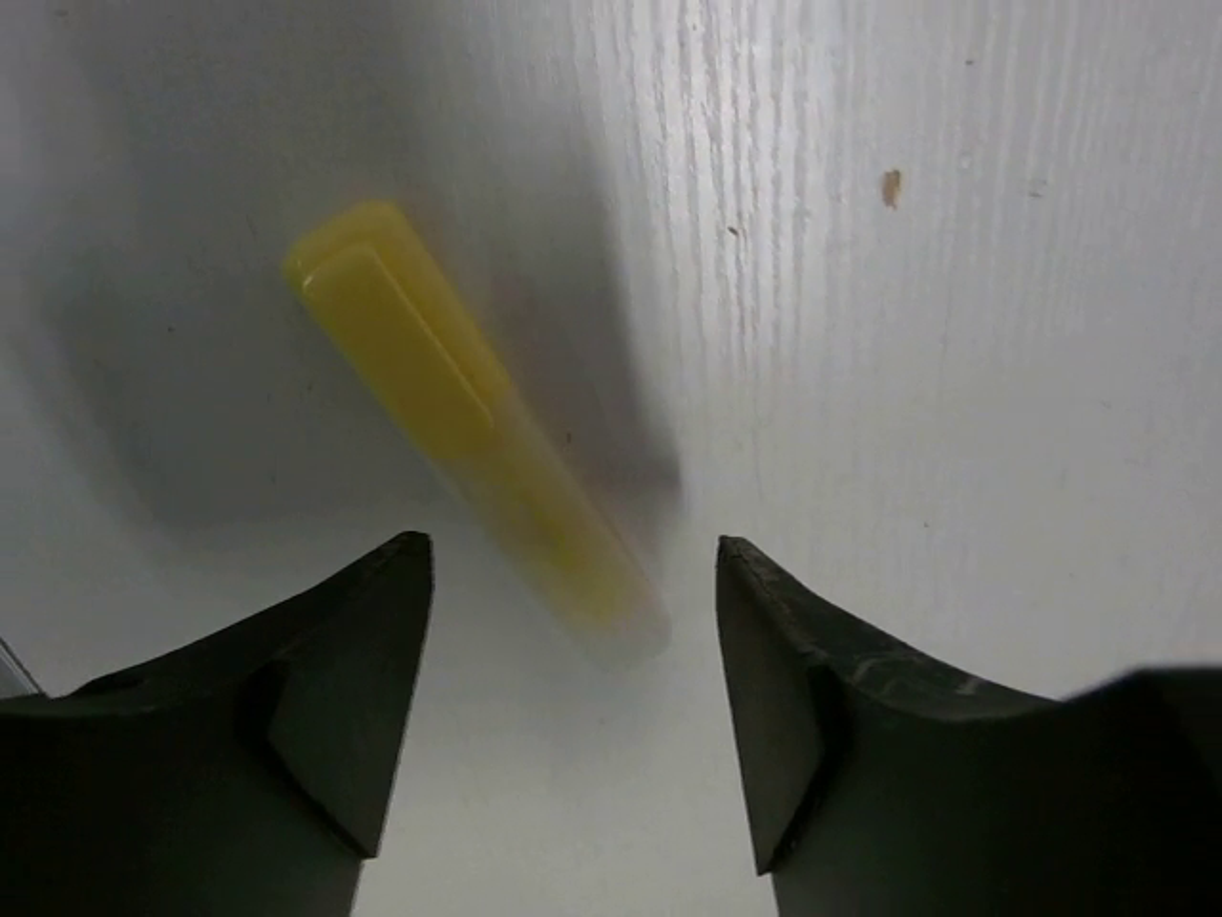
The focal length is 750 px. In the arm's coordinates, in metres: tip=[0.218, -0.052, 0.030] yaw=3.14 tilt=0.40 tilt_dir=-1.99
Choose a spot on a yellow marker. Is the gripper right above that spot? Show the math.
Yellow marker: pixel (363, 272)
Going straight down, the gripper lands at: (561, 512)
Error right in the picture ≈ -0.032 m
Error up in the picture ≈ 0.055 m
Picture right, in the arm's axes = (cos(yaw), sin(yaw)) = (cos(3.14), sin(3.14)) = (-1.000, 0.002)
Picture up, in the arm's axes = (-sin(yaw), cos(yaw)) = (-0.002, -1.000)
Move = error right * picture right + error up * picture up = -0.032 * (-1.000, 0.002) + 0.055 * (-0.002, -1.000) = (0.032, -0.055) m
New position = tip + move = (0.218, -0.052) + (0.032, -0.055) = (0.250, -0.107) m
Length of the move = sqrt(0.032^2 + (-0.055)^2) = 0.064 m
Lined up (within 0.02 m)? 0.064 >= 0.02, so no
